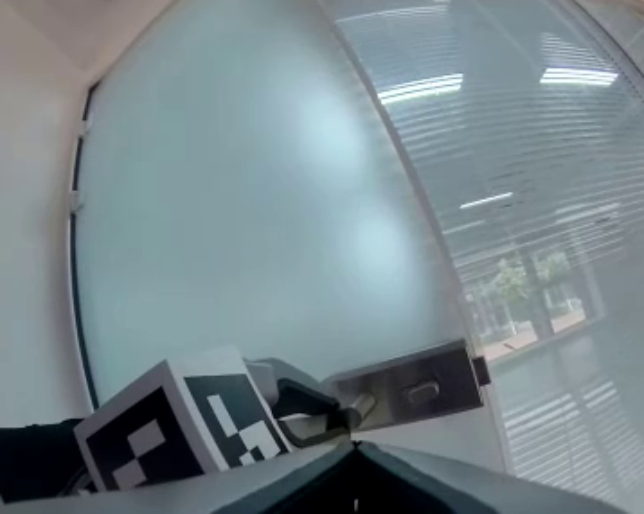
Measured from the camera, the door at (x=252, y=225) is 610 millimeters away.
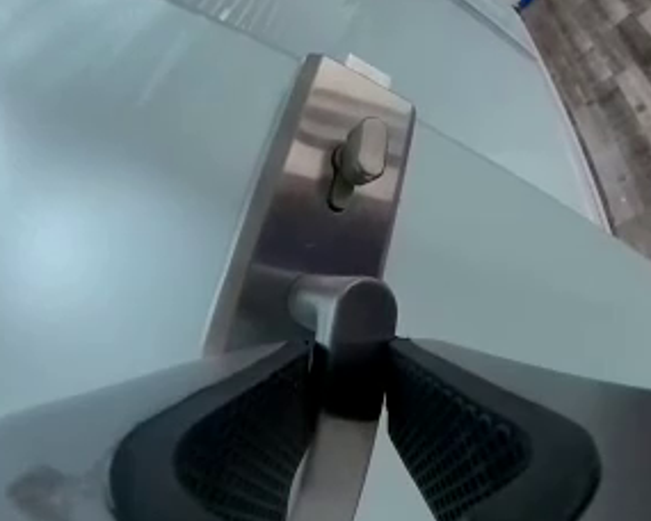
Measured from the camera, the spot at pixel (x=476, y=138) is 724 millimeters away.
